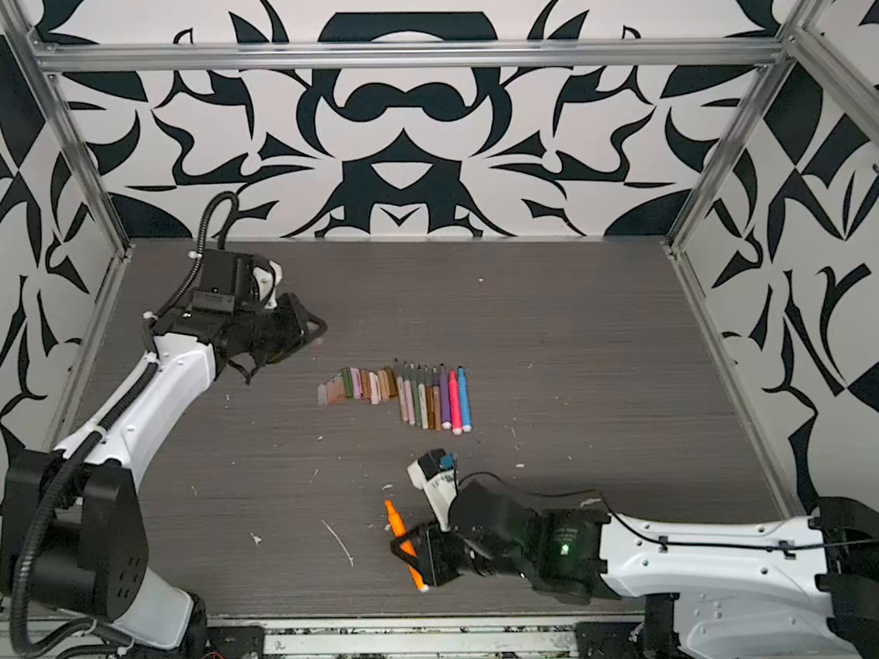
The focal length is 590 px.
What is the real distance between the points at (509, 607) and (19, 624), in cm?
62.2
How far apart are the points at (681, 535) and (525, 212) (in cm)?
80.1
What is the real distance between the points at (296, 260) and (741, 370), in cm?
88.2
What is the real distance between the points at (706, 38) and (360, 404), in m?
0.830
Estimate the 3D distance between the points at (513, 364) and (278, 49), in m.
0.662
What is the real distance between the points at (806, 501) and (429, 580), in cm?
67.0
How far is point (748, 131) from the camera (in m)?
1.040
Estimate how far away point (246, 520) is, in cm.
87.1
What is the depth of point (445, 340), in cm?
107.4
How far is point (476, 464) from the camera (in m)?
0.947
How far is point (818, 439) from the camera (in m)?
0.903
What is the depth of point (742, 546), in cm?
48.9
